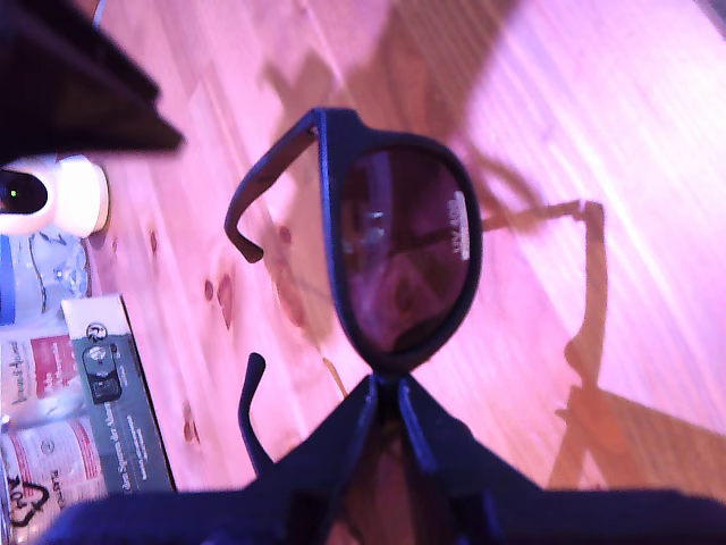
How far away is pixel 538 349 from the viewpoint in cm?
19.8

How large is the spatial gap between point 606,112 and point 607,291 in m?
0.060

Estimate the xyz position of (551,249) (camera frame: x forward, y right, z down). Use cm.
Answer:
(19.1, 6.7, -1.1)

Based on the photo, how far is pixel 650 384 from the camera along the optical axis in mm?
170

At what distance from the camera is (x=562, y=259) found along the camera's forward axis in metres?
0.189

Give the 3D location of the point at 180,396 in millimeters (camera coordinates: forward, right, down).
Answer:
(438, -161, 100)

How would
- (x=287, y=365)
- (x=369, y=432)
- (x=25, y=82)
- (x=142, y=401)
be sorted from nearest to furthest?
1. (x=369, y=432)
2. (x=25, y=82)
3. (x=287, y=365)
4. (x=142, y=401)

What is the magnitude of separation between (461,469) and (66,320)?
0.492 metres

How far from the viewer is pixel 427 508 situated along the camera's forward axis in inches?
3.60

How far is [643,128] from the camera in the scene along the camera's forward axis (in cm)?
16.6

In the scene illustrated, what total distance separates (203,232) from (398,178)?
0.302m

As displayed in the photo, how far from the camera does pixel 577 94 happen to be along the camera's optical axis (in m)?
0.181

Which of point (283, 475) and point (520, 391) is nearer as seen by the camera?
point (283, 475)

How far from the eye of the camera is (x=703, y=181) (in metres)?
0.155

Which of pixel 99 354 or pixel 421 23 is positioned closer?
pixel 421 23

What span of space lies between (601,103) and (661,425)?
109 millimetres

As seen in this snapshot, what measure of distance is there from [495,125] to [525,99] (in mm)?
15

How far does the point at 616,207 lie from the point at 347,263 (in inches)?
4.24

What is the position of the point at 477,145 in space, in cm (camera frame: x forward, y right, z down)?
(21.1, 4.4, -5.5)

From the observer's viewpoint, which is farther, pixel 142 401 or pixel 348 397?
pixel 142 401

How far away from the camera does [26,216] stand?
0.489 metres

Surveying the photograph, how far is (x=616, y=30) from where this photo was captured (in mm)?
170

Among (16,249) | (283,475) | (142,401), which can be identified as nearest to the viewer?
(283,475)
